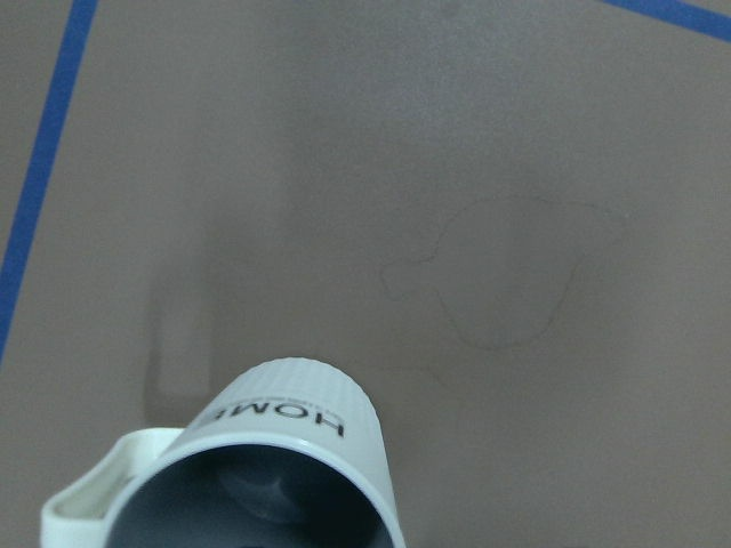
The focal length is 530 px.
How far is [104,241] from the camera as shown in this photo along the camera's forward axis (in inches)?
9.03

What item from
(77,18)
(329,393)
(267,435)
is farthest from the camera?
(77,18)

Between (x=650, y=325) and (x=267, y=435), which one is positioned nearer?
(x=267, y=435)

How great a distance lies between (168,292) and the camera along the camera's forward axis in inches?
9.11

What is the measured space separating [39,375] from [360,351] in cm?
14.2

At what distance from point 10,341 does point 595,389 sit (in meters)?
0.261

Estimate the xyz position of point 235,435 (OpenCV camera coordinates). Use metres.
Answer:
(-0.035, 0.044, 0.142)

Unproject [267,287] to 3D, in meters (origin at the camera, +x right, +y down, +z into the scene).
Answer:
(-0.044, 0.007, 0.232)

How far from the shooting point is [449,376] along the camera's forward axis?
23.7cm

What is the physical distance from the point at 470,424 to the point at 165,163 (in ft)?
0.580

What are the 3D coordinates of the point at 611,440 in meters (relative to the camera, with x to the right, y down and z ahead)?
(0.111, 0.076, 0.240)

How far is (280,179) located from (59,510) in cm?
14.3

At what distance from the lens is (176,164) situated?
0.228m

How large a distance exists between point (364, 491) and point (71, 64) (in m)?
0.211

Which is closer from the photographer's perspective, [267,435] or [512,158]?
[267,435]

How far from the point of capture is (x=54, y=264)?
23.0 centimetres

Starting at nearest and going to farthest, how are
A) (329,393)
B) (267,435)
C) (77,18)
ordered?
1. (267,435)
2. (329,393)
3. (77,18)

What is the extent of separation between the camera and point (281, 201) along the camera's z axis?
0.754 feet

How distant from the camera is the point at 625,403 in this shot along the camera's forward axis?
0.784 feet

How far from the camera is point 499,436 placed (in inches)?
9.41

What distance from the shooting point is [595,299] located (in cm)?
23.6

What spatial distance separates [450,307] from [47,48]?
206 mm
